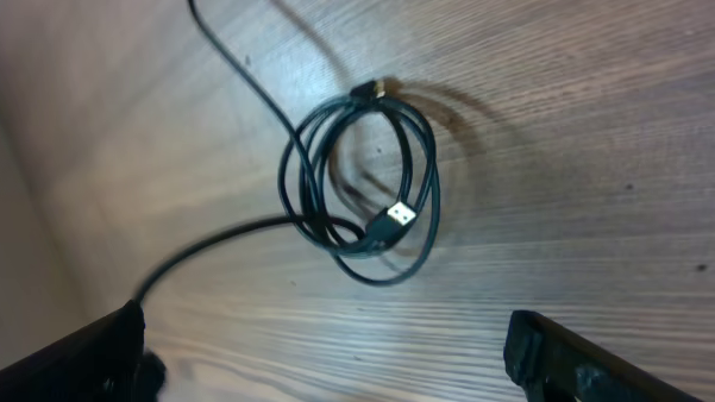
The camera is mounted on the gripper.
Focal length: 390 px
<question>I need the distance between the fingertips and the coil at 364,188. Measure in centimeters. Round it.</question>
<answer>22</answer>
<question>How much approach distance remains between the fingertips and the plug at 396,217, in centimeters? Round it.</question>
<answer>19</answer>
<question>For alignment with the plug at 396,217, what lateral step should the arm take, in centimeters? Round it. Positive means left.</question>
<answer>-5</answer>
